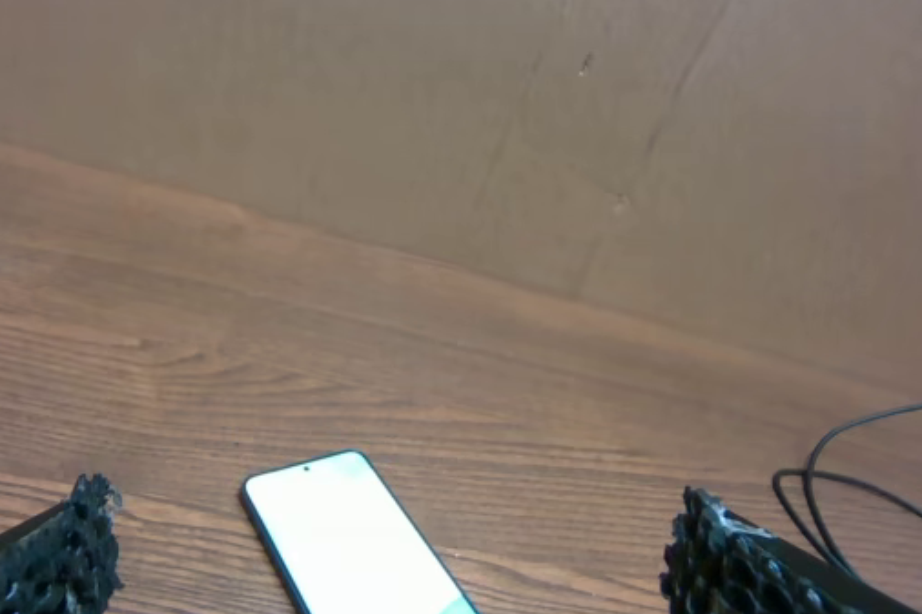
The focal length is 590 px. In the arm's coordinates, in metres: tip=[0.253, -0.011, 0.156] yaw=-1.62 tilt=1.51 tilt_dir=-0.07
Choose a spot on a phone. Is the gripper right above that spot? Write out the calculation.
Phone: at (363, 554)
Going straight down, the gripper lands: below the image
Gap right in the image: about 0.038 m
Gap up in the image: about 0.126 m
Image right, in the arm's axes = (cos(yaw), sin(yaw)) = (cos(-1.62), sin(-1.62)) = (-0.049, -0.999)
Image up, in the arm's axes = (-sin(yaw), cos(yaw)) = (0.999, -0.049)
Move = gap right * image right + gap up * image up = 0.038 * (-0.049, -0.999) + 0.126 * (0.999, -0.049) = (0.124, -0.044) m
New position = tip + move = (0.253, -0.011) + (0.124, -0.044) = (0.377, -0.055) m
Length of the move = sqrt(0.124^2 + (-0.044)^2) = 0.132 m
Lined up (within 0.02 m)? 0.132 >= 0.02, so no
